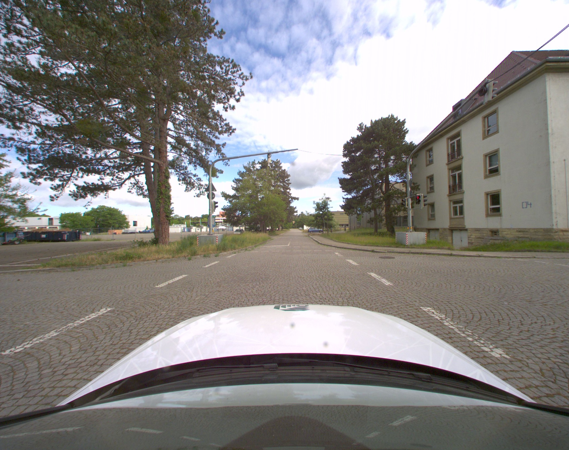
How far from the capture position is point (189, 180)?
21179 millimetres

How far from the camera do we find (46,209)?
80.3ft

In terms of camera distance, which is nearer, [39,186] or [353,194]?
[39,186]

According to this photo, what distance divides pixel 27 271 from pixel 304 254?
11.8m

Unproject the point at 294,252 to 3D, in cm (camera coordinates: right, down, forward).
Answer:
(39, 171, 1304)

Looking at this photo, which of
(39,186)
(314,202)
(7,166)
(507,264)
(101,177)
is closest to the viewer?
(507,264)

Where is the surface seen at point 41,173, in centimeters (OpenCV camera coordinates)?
(-1560, -316, 1346)

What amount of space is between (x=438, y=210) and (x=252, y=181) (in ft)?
111

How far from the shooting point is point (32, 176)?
43.6 ft

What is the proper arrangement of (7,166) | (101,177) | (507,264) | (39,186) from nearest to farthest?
(507,264), (39,186), (101,177), (7,166)

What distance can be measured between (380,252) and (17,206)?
120ft

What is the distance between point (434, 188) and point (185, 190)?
2939 cm

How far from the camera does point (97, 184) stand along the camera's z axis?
1609cm

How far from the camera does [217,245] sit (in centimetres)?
1321

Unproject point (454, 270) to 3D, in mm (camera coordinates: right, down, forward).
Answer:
(5308, 1480, 6820)

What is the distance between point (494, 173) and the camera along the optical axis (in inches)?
729

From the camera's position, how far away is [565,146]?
47.3ft

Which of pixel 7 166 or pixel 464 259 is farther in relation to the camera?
pixel 7 166

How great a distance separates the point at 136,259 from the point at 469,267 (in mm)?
13897

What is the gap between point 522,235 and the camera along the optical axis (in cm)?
1624

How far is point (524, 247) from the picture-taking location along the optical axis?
13.1 metres

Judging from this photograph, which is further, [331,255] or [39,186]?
[39,186]

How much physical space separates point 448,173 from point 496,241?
898 cm
